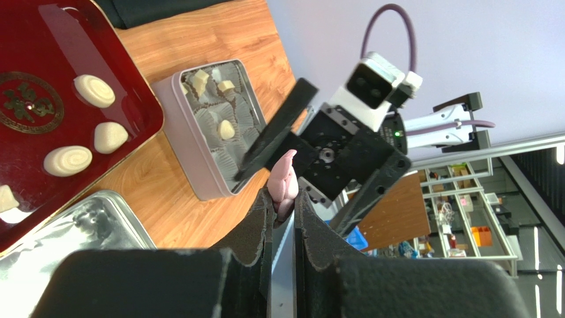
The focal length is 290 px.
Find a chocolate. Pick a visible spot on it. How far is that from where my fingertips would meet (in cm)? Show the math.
Where the fingertips would meet: at (284, 198), depth ≈ 14.9 cm
Chocolate: at (93, 91), depth ≈ 29.3 cm
Ahead = object depth - fingertip depth = 29.3 - 14.9 = 14.4 cm
Right of the fingertips ≈ -19.9 cm
Down from the fingertips ≈ -9.2 cm
Total distance = sqrt(ahead^2 + right^2 + down^2) = sqrt(14.4^2 + (-19.9)^2 + (-9.2)^2) = 26.2 cm
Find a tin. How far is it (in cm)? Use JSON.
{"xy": [179, 146], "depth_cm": 38.6}
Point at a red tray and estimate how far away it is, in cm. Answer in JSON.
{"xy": [53, 40], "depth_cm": 27.9}
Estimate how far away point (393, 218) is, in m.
2.68
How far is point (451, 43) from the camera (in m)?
0.76
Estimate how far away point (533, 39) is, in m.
0.71
